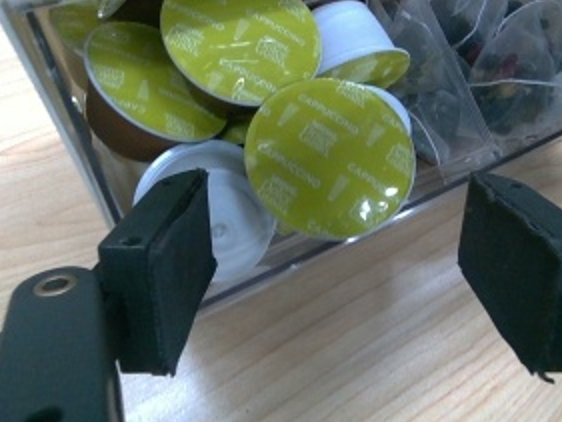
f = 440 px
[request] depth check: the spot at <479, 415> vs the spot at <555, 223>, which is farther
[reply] The spot at <479, 415>.
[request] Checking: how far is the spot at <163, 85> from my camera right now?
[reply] Approximately 15.3 cm.
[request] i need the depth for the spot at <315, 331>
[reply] Approximately 19.5 cm.
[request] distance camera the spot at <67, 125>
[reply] Approximately 11.9 cm.
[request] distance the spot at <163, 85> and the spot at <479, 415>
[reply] Approximately 18.0 cm.
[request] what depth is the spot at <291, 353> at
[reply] Approximately 18.9 cm.
